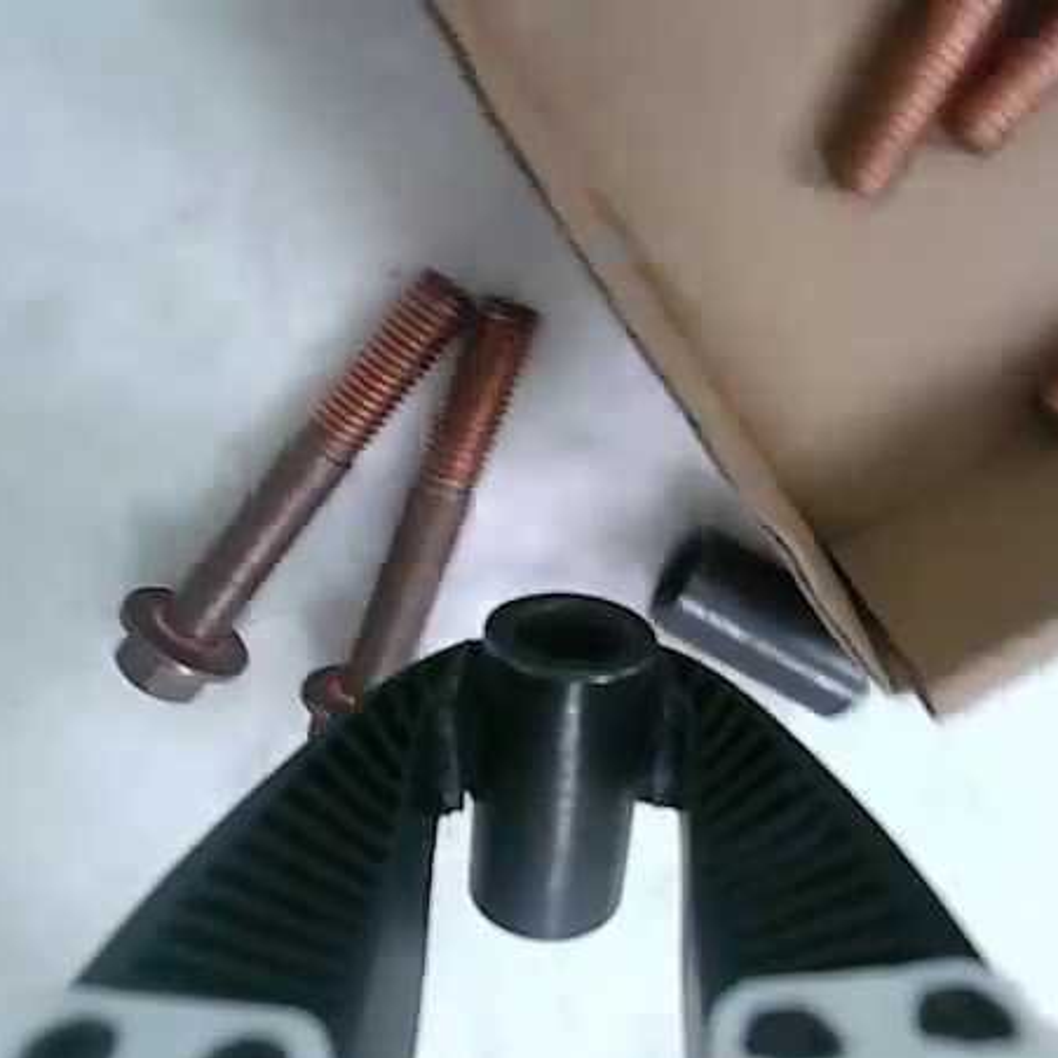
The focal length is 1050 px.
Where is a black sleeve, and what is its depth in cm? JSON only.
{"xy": [564, 796], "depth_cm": 11.8}
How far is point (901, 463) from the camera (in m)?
0.167
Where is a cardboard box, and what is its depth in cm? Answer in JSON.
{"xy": [777, 355], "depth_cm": 16.0}
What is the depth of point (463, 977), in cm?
20.1
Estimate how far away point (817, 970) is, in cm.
8.3
